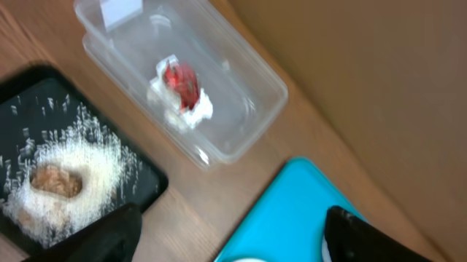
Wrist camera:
Aligning the TCP with the black tray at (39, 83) requires a shift to the left.
